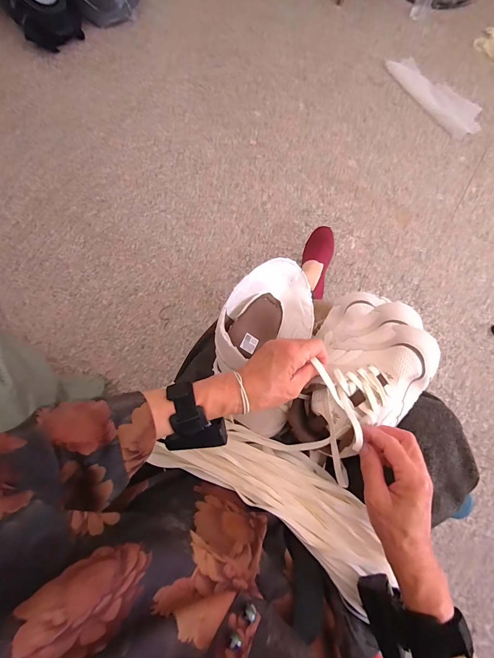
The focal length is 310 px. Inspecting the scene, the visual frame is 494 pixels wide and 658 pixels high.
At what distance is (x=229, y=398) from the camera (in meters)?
0.331

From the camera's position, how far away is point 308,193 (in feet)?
3.368

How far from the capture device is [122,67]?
112.7 cm

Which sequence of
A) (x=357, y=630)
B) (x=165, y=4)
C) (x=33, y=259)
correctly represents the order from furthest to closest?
(x=165, y=4), (x=33, y=259), (x=357, y=630)

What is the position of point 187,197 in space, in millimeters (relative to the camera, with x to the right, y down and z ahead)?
(-194, -429, 1018)

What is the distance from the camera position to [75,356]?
0.895 meters

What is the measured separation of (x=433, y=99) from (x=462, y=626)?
1477 mm

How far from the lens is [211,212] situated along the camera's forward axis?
100.7cm

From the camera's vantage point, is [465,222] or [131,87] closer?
[465,222]

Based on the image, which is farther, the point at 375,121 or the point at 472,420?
the point at 375,121

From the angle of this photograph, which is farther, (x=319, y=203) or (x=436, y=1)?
(x=436, y=1)

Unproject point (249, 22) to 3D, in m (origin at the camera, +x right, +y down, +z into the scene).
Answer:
(0.012, -1.224, 1.243)

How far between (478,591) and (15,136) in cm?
184.6

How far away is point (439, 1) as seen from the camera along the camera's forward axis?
49.48 inches

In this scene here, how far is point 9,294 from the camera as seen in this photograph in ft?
2.990

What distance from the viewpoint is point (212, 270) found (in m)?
0.959

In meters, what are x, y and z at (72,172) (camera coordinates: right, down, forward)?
(-0.562, -0.504, 1.003)

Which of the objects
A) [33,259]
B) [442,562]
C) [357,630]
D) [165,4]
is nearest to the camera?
[357,630]

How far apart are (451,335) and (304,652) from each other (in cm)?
89.3

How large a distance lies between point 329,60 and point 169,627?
1592mm

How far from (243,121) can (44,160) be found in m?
0.669

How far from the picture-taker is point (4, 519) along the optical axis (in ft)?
0.615

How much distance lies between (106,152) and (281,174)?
583mm
